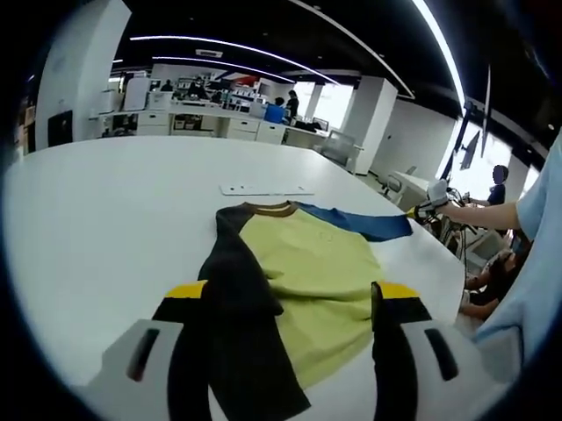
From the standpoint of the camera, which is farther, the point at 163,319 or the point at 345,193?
the point at 345,193

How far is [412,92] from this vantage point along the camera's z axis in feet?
10.757

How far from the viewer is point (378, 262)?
37.1cm

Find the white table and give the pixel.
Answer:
(115, 219)

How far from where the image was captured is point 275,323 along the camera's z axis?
0.199 metres

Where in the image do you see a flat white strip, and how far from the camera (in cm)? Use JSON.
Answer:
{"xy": [264, 189], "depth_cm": 51.4}

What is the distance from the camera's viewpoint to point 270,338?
0.582 ft

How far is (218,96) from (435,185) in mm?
5669

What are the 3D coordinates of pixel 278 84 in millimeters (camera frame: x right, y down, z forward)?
(-430, -4824, 6201)

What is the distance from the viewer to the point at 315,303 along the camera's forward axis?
0.241 meters

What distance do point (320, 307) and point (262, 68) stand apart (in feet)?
23.964

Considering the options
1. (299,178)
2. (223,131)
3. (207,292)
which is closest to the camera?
(207,292)

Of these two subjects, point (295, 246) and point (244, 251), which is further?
point (295, 246)

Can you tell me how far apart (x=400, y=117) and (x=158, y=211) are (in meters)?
5.424

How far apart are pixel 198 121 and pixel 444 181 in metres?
4.737

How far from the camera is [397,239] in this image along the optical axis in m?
0.496

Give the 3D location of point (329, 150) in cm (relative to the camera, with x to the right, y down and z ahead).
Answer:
(63.5, -88.5, 280.1)

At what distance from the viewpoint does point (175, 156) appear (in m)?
0.550

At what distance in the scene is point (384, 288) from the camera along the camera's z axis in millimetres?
95

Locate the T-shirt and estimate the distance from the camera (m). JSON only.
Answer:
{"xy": [304, 281], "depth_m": 0.265}
